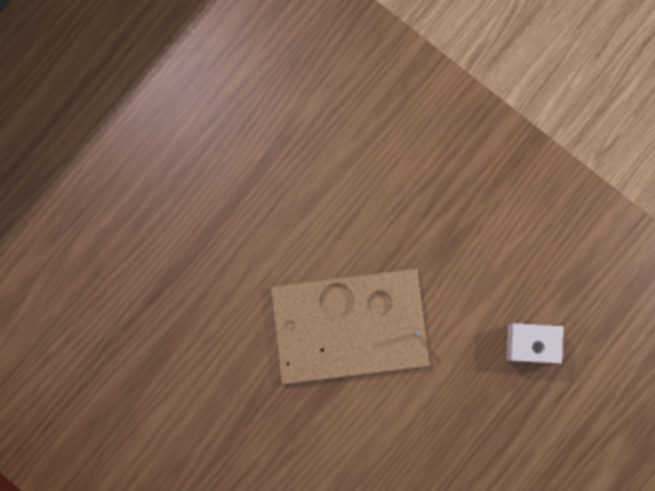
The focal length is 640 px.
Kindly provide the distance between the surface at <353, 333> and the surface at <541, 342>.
23.5cm
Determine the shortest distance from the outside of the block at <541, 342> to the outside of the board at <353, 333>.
9.9cm
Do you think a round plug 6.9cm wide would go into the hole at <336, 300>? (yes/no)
no
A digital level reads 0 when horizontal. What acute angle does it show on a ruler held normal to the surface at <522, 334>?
90°
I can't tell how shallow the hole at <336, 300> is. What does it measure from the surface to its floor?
0.7cm
